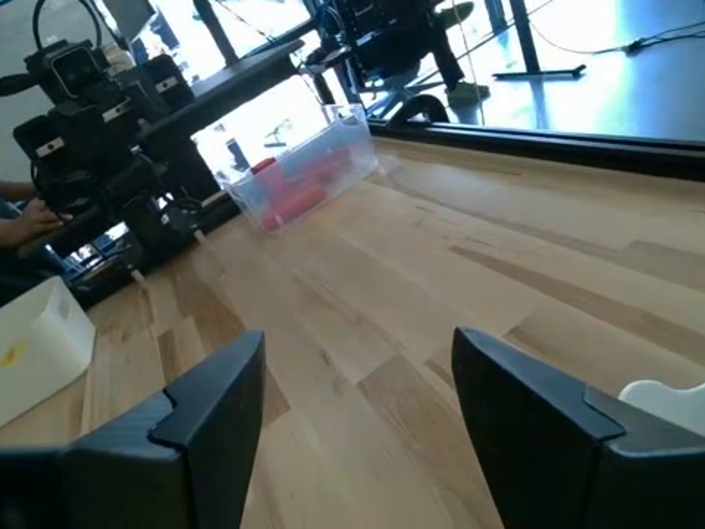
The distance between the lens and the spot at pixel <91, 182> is 62 centimeters.
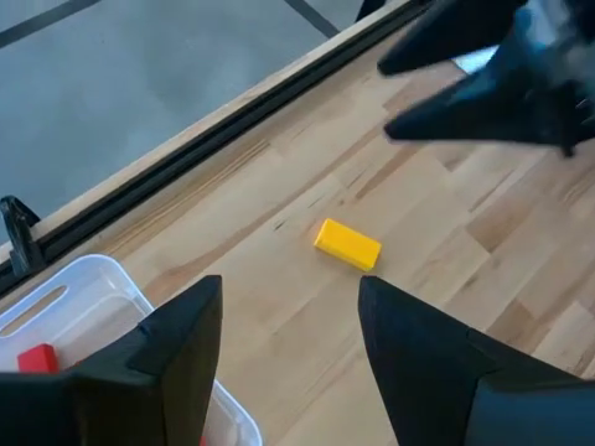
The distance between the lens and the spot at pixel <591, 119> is 17 centimeters.
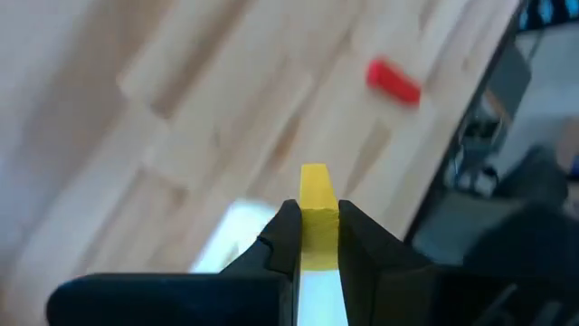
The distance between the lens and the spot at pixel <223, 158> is 26 centimeters.
